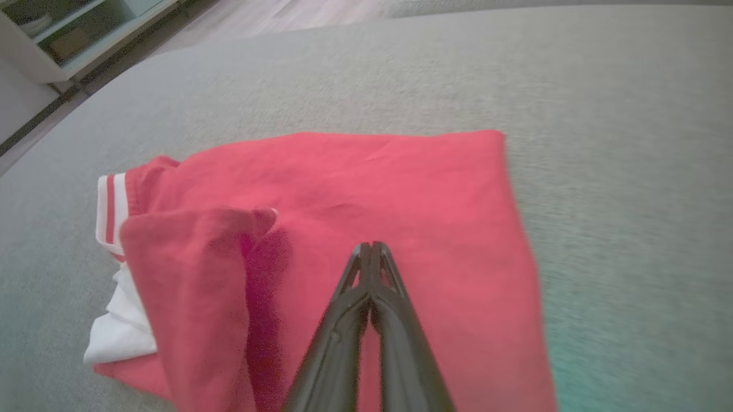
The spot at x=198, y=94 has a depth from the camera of 11.4 inches.
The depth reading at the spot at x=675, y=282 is 4.2 inches.
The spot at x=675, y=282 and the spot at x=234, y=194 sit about 8.0 inches from each other.
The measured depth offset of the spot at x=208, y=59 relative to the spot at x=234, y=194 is 7.7 inches.
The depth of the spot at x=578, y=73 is 6.9 inches.
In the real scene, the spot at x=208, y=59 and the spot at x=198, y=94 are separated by 3.8 inches, point to point.
